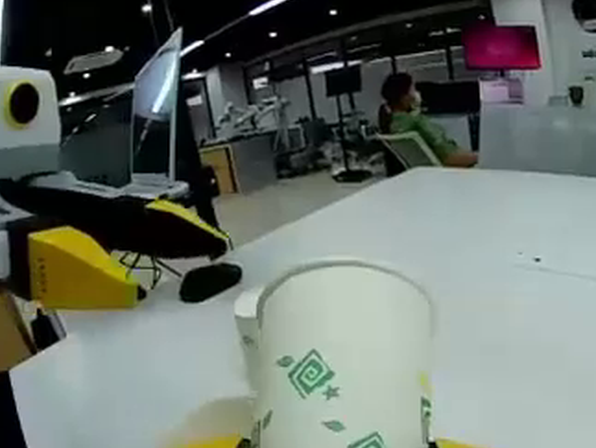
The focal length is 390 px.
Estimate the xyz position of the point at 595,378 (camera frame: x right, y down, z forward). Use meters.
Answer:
(0.252, 0.130, 0.242)

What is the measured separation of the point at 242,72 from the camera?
551.3 centimetres

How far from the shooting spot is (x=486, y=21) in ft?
14.021

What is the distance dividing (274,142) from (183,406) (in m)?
4.920

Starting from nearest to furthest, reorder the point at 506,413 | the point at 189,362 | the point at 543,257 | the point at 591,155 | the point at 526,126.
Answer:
the point at 506,413
the point at 189,362
the point at 543,257
the point at 591,155
the point at 526,126

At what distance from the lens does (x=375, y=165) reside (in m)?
4.745

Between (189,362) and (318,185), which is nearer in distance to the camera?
(189,362)

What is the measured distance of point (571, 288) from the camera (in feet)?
1.258

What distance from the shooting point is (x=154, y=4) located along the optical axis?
0.627 m

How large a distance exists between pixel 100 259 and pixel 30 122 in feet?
0.381

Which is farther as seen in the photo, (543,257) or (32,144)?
(543,257)

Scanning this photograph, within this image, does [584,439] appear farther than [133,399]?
No

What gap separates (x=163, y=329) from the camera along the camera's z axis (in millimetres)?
491

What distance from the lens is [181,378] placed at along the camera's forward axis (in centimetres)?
37.5

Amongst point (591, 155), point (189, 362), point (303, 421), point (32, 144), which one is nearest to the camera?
point (303, 421)

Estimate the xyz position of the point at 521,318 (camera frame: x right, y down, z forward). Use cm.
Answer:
(23.7, 9.8, 35.8)

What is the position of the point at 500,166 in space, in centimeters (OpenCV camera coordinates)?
(59.8, -18.0, 104.0)

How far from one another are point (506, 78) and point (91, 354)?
125.72 inches

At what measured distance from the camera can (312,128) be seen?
505.8 cm

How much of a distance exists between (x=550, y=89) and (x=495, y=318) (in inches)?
188.01

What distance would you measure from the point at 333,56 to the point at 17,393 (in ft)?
18.190

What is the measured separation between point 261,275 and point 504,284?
1.176 feet

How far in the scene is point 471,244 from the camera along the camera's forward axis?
567 mm
